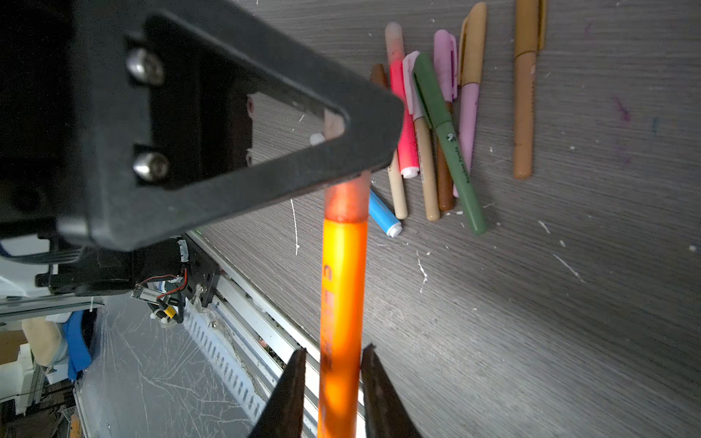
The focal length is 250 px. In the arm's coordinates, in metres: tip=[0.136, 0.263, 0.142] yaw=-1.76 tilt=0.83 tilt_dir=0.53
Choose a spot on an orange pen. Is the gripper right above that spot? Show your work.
Orange pen: pixel (347, 196)
Spot straight below the gripper: (333, 360)
Error right in the picture: about 0.019 m
Error up in the picture: about 0.055 m
Picture right, in the arm's axes = (cos(yaw), sin(yaw)) = (cos(-1.76), sin(-1.76)) = (-0.188, -0.982)
Picture up, in the arm's axes = (-sin(yaw), cos(yaw)) = (0.982, -0.188)
Move = error right * picture right + error up * picture up = 0.019 * (-0.188, -0.982) + 0.055 * (0.982, -0.188) = (0.050, -0.029) m
New position = tip + move = (0.136, 0.263) + (0.050, -0.029) = (0.186, 0.234) m
Distance to move = sqrt(0.050^2 + (-0.029)^2) = 0.058 m
Lined up (within 0.02 m)? 0.058 >= 0.02, so no
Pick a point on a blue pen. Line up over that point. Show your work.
Blue pen: pixel (380, 213)
Spot straight below the gripper: (333, 360)
Error right in the picture: about -0.031 m (measured parallel to the ground, though from here the point appears right of the landing spot)
Error up in the picture: about 0.069 m
Picture right, in the arm's axes = (cos(yaw), sin(yaw)) = (cos(-1.76), sin(-1.76)) = (-0.188, -0.982)
Picture up, in the arm's axes = (-sin(yaw), cos(yaw)) = (0.982, -0.188)
Move = error right * picture right + error up * picture up = -0.031 * (-0.188, -0.982) + 0.069 * (0.982, -0.188) = (0.074, 0.017) m
New position = tip + move = (0.136, 0.263) + (0.074, 0.017) = (0.210, 0.280) m
Distance to move = sqrt(0.074^2 + 0.017^2) = 0.076 m
Already lined up (within 0.02 m)? 0.076 >= 0.02, so no
